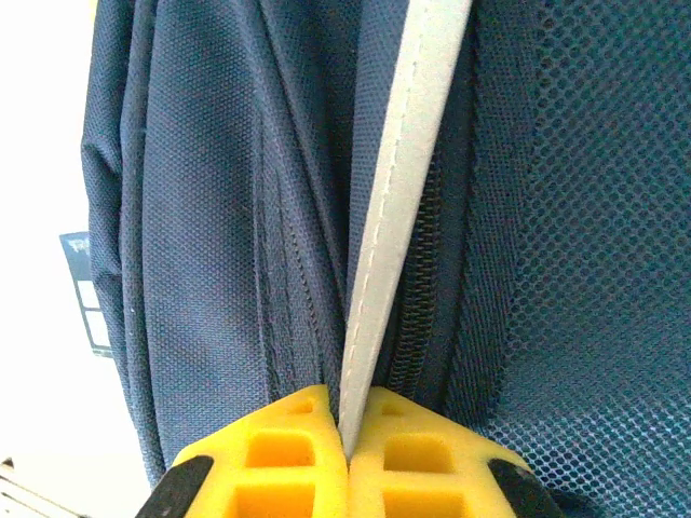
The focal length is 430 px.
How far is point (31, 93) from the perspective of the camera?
0.396 m

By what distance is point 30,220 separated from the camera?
1.448ft

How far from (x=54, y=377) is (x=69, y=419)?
0.052 metres

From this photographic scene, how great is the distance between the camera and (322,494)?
55 mm

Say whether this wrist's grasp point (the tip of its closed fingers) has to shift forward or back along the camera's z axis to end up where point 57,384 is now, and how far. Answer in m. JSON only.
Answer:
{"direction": "forward", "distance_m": 0.389}

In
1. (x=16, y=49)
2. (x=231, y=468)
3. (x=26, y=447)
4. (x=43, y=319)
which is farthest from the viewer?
(x=26, y=447)

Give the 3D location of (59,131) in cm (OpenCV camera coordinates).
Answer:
(-26.0, -11.8, 38.5)

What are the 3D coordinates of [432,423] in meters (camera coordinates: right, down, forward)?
(0.016, 0.029, 0.074)

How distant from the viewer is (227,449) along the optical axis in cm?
6.6

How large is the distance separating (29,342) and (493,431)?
57.2 centimetres

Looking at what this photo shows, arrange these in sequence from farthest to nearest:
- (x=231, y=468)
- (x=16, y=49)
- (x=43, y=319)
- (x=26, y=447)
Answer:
(x=26, y=447), (x=43, y=319), (x=16, y=49), (x=231, y=468)

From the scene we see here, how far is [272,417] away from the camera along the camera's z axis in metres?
0.076

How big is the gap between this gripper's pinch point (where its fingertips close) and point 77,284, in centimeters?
41.3

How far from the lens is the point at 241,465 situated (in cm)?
6.2

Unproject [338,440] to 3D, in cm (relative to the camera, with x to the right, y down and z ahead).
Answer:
(-0.1, 3.0, 6.9)

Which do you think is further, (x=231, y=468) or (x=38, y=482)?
(x=38, y=482)

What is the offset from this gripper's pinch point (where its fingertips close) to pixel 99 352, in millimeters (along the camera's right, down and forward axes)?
(-245, 60, 328)

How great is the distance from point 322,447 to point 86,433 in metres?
0.525

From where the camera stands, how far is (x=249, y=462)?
6.5cm

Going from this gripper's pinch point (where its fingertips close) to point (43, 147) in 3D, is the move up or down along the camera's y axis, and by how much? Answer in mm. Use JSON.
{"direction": "up", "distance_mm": 141}

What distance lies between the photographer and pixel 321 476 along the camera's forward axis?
5.9 centimetres

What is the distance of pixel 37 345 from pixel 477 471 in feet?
1.883

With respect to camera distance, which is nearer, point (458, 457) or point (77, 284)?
point (458, 457)

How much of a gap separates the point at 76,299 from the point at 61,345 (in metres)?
0.079

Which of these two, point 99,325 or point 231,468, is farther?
point 99,325

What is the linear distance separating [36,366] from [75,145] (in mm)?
288

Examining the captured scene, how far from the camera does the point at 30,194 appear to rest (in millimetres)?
433
